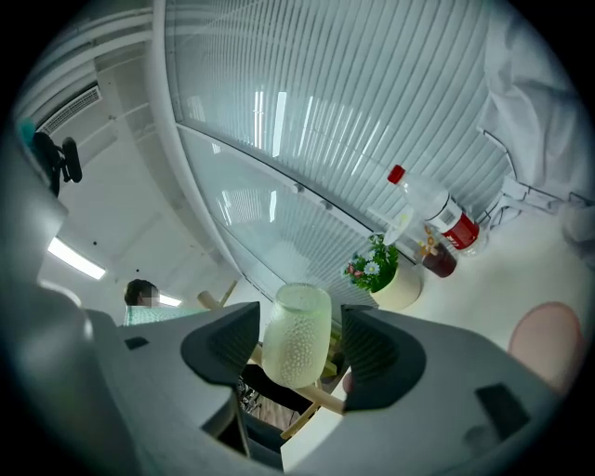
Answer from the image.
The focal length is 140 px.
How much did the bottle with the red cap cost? I can't tell the bottle's price from the photo.
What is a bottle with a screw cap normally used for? Holding drinks
Which is nearer to us in this shot, the spot at pixel (271, 278) or the spot at pixel (358, 284)? Return JSON. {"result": "spot at pixel (358, 284)"}
what is distance of the spot at pixel (311, 159) to the camera
Answer in centimeters. Return JSON. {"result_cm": 38.6}
Which is closer to where the photo was taken from, the spot at pixel (416, 218) or the cup @ (298, 336)? Return JSON. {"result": "cup @ (298, 336)"}
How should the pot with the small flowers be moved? Hold it by the pot and keep it upright so the flowers aren't crushed.
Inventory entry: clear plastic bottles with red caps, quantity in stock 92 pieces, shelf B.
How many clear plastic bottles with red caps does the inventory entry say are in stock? 92 pieces
The spot at pixel (181, 287) is how far from the camera, in centimeters? Return JSON. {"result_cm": 310.5}
